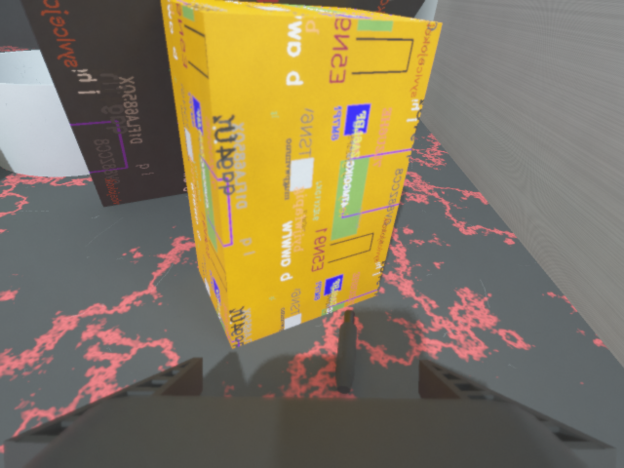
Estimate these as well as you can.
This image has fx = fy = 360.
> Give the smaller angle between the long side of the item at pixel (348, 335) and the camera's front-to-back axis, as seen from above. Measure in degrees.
5
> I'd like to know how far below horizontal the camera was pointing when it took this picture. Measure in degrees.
35
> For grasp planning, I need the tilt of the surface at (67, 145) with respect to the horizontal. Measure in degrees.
85
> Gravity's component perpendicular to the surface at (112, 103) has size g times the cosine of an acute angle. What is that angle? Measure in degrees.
55
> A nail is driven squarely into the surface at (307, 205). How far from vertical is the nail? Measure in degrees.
90
